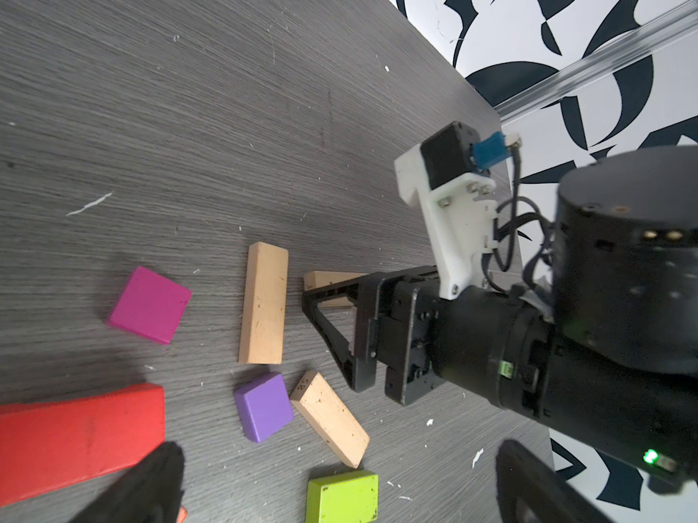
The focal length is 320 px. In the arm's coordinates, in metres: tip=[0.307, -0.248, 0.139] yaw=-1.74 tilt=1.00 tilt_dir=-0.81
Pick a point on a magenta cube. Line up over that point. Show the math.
Magenta cube: pixel (148, 312)
Going straight down, the gripper lands at: (180, 420)
Error right in the picture ≈ -0.028 m
Error up in the picture ≈ 0.052 m
Picture right, in the arm's axes = (cos(yaw), sin(yaw)) = (cos(-1.74), sin(-1.74)) = (-0.168, -0.986)
Picture up, in the arm's axes = (-sin(yaw), cos(yaw)) = (0.986, -0.168)
Move = error right × picture right + error up × picture up = -0.028 × (-0.168, -0.986) + 0.052 × (0.986, -0.168) = (0.056, 0.019) m
Goal = tip + move = (0.307, -0.248) + (0.056, 0.019) = (0.363, -0.229) m
Length of the move = √(0.056² + 0.019²) = 0.059 m
Lined up before moving (within 0.02 m)? 0.059 ≥ 0.02, so no
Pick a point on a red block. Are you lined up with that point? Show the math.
Red block: pixel (45, 447)
Going straight down, the gripper lands at: (180, 420)
Error right in the picture ≈ -0.059 m
Error up in the picture ≈ -0.001 m
Picture right, in the arm's axes = (cos(yaw), sin(yaw)) = (cos(-1.74), sin(-1.74)) = (-0.168, -0.986)
Picture up, in the arm's axes = (-sin(yaw), cos(yaw)) = (0.986, -0.168)
Move = error right × picture right + error up × picture up = -0.059 × (-0.168, -0.986) + (-0.001) × (0.986, -0.168) = (0.009, 0.058) m
Goal = tip + move = (0.307, -0.248) + (0.009, 0.058) = (0.316, -0.190) m
Length of the move = √(0.009² + 0.058²) = 0.059 m
Lined up (within 0.02 m)? 0.059 ≥ 0.02, so no
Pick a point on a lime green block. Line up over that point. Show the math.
Lime green block: pixel (344, 495)
Going straight down, the gripper lands at: (180, 420)
Error right in the picture ≈ 0.115 m
Error up in the picture ≈ -0.056 m
Picture right, in the arm's axes = (cos(yaw), sin(yaw)) = (cos(-1.74), sin(-1.74)) = (-0.168, -0.986)
Picture up, in the arm's axes = (-sin(yaw), cos(yaw)) = (0.986, -0.168)
Move = error right × picture right + error up × picture up = 0.115 × (-0.168, -0.986) + (-0.056) × (0.986, -0.168) = (-0.075, -0.104) m
Goal = tip + move = (0.307, -0.248) + (-0.075, -0.104) = (0.232, -0.352) m
Length of the move = √((-0.075)² + (-0.104)²) = 0.128 m
Lined up before moving (within 0.02 m)? 0.128 ≥ 0.02, so no
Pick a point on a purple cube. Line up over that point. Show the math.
Purple cube: pixel (264, 406)
Going straight down, the gripper lands at: (180, 420)
Error right in the picture ≈ 0.044 m
Error up in the picture ≈ 0.004 m
Picture right, in the arm's axes = (cos(yaw), sin(yaw)) = (cos(-1.74), sin(-1.74)) = (-0.168, -0.986)
Picture up, in the arm's axes = (-sin(yaw), cos(yaw)) = (0.986, -0.168)
Move = error right × picture right + error up × picture up = 0.044 × (-0.168, -0.986) + 0.004 × (0.986, -0.168) = (-0.003, -0.044) m
Goal = tip + move = (0.307, -0.248) + (-0.003, -0.044) = (0.304, -0.292) m
Length of the move = √((-0.003)² + (-0.044)²) = 0.044 m
Lined up before moving (within 0.02 m)? 0.044 ≥ 0.02, so no
